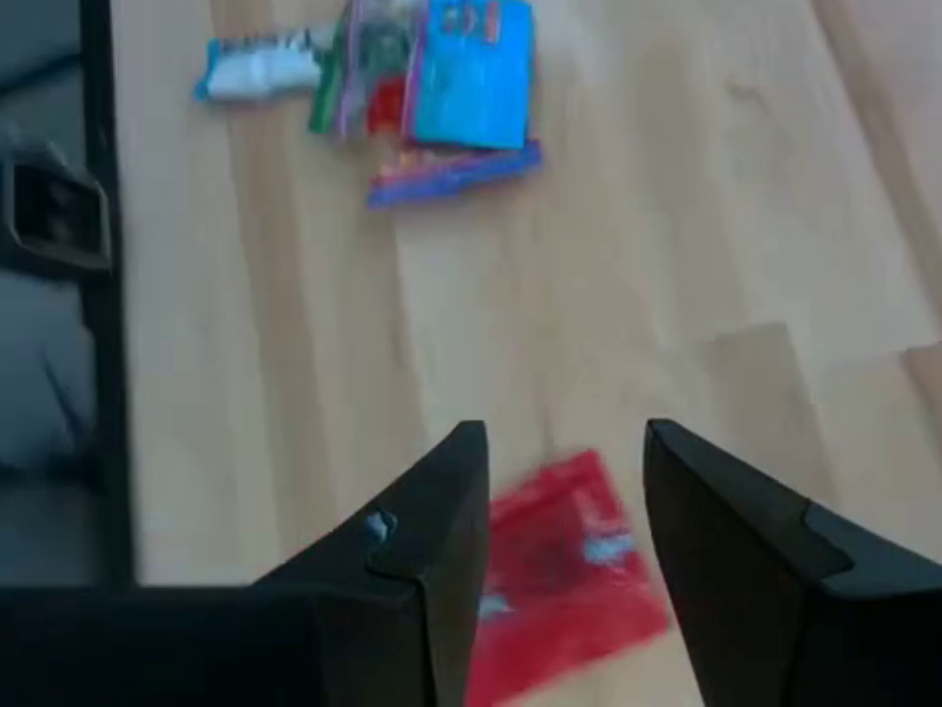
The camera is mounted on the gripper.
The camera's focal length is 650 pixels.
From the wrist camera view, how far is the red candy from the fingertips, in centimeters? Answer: 12.1 centimetres
